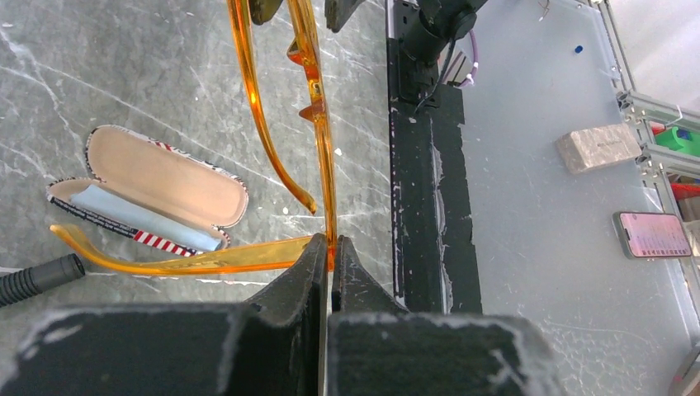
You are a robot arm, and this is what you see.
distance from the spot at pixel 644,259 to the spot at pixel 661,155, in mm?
229 millimeters
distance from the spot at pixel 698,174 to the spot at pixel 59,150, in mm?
1046 millimeters
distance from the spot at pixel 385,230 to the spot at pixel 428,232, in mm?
60 millimeters
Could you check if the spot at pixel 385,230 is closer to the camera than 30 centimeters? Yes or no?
No
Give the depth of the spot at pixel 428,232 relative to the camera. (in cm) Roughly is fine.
46 centimeters
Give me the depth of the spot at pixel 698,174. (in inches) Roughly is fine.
28 inches
